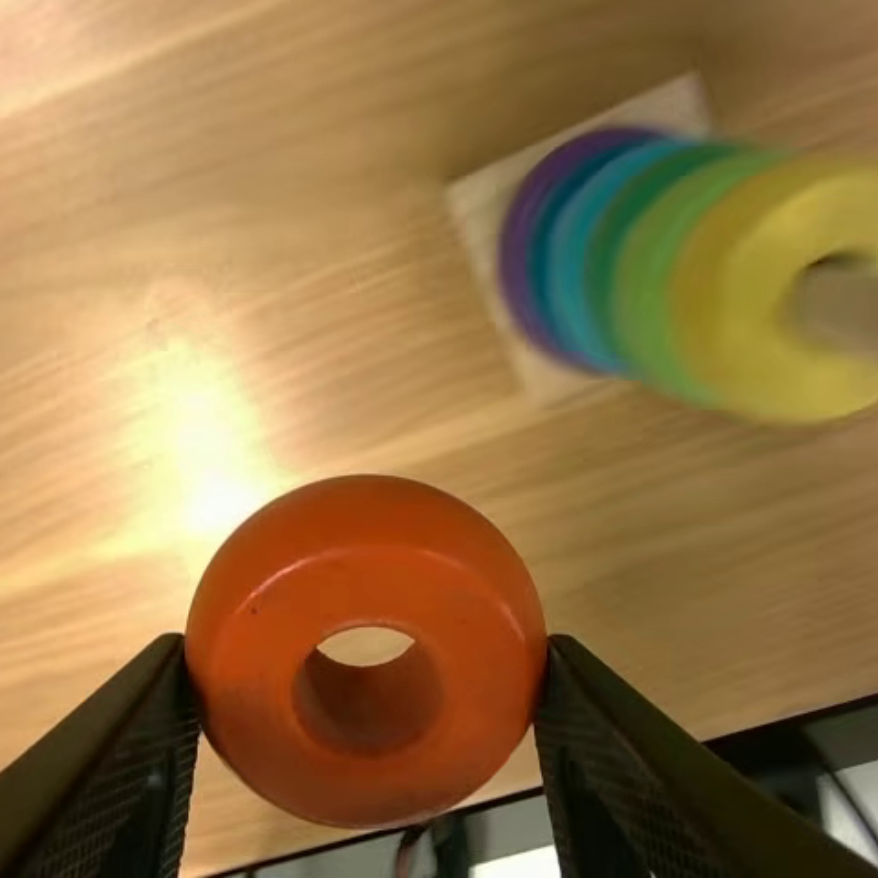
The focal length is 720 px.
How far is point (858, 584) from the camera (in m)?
0.30
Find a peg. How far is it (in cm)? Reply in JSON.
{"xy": [871, 317], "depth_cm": 11.0}
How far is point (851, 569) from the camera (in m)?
0.30
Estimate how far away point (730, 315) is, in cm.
12.7
